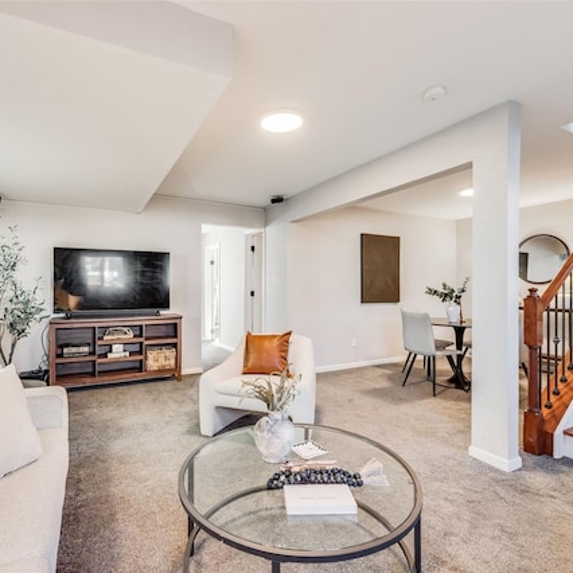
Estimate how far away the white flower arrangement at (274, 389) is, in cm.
162.0
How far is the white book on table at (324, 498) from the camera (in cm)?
130.7
